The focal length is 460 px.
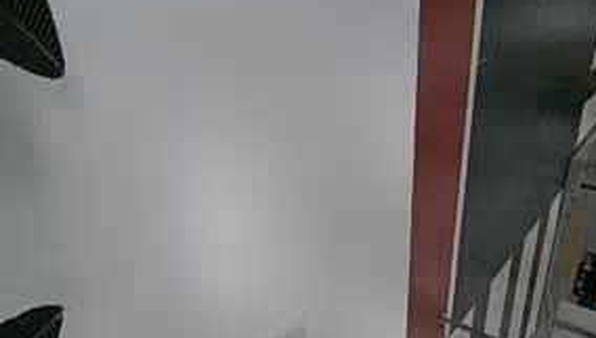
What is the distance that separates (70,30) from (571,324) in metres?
7.578

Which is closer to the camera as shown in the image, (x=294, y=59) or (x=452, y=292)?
(x=294, y=59)

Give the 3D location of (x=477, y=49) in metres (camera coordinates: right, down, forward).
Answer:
(1.049, -0.706, 2.867)

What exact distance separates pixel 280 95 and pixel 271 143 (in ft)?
0.118

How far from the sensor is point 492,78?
3120 mm

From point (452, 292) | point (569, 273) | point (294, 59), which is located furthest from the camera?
point (569, 273)

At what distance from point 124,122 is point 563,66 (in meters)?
5.073

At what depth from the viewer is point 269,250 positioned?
0.367 metres

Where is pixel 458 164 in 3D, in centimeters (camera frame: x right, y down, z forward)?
(99.9, -2.2, 300.8)

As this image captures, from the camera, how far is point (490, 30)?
2.918 metres

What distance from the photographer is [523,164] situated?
13.746 ft

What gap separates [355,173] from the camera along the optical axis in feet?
1.461

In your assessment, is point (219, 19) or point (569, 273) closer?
point (219, 19)

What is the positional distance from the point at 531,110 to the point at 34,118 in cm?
435.5

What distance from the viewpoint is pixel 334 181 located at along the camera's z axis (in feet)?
1.378

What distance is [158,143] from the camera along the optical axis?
264 mm

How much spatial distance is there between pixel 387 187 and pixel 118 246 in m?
0.320

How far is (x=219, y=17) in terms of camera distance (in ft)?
0.926

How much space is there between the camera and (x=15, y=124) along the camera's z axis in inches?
7.81

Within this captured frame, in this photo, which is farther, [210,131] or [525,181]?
[525,181]

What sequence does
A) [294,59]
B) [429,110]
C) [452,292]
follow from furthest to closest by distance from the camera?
1. [452,292]
2. [429,110]
3. [294,59]

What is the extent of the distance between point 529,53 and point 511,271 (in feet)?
6.926

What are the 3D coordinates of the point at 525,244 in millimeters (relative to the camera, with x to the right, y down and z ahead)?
(2274, 770, 4833)
